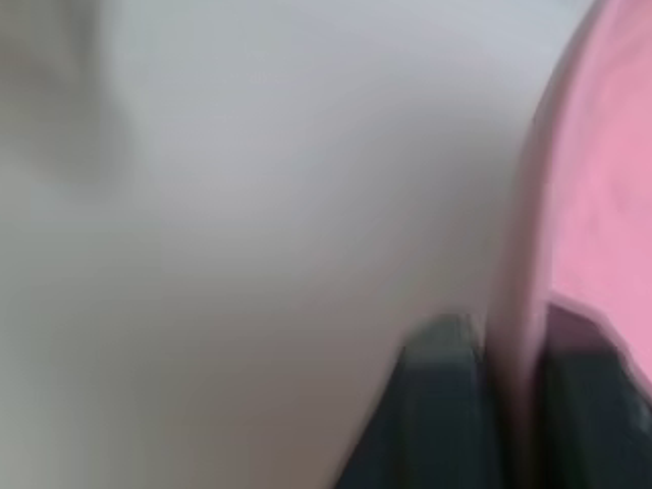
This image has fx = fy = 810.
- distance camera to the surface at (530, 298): 75 mm
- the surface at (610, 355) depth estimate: 70 mm
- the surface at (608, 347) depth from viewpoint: 71 mm
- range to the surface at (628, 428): 64 mm
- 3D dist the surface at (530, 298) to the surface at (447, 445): 18 mm
